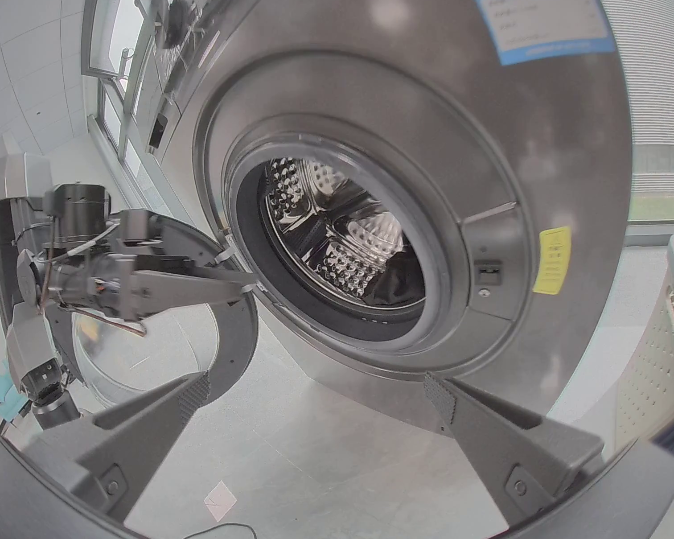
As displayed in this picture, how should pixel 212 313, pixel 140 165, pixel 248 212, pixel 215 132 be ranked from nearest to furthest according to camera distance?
pixel 215 132, pixel 248 212, pixel 212 313, pixel 140 165

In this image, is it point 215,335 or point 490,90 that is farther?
point 215,335

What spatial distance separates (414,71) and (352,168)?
0.080 metres

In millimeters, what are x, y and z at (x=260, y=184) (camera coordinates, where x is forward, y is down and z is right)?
(319, -126, -112)

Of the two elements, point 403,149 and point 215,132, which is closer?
point 403,149

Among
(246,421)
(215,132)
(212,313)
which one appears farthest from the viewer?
(246,421)

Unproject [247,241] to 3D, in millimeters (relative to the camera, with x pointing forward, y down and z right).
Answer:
(356, -45, -145)

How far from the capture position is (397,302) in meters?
0.386

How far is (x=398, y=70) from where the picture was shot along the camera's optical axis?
104 mm

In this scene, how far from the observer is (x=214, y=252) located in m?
0.369

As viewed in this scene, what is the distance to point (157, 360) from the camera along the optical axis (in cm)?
36.1

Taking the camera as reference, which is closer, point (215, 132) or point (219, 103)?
point (219, 103)

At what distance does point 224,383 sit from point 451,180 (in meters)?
0.537

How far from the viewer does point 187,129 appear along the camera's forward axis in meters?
0.229

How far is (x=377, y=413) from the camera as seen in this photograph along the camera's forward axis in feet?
1.755

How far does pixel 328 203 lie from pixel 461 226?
0.482 m

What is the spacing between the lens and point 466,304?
196mm

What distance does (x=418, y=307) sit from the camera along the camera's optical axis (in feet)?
1.054

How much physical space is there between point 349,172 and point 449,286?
0.127 m

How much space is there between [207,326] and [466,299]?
42.1 cm

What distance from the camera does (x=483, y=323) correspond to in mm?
196

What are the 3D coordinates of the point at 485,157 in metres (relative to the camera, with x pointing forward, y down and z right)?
(0.114, -0.063, 0.088)

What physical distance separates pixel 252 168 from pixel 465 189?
205 millimetres
